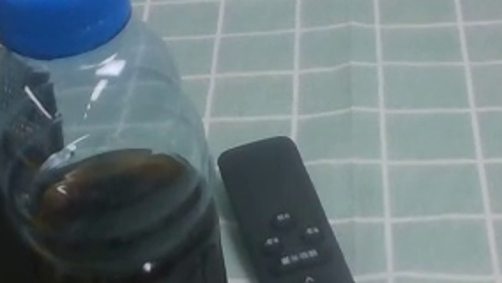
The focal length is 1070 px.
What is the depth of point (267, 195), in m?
0.523
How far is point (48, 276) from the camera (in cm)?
37.3
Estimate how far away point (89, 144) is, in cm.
33.8
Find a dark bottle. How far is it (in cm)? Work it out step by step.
Position in the image: (103, 163)
Opposite edges: (17, 223), (210, 158)
Span in pixels = √((210 − 17)² + (223 − 158)²) = 204 px
Actual span ≈ 7.0 cm
Distance = focal length × actual span ÷ span in pixels = 1070 × 7.0 ÷ 204 = 36.7 cm
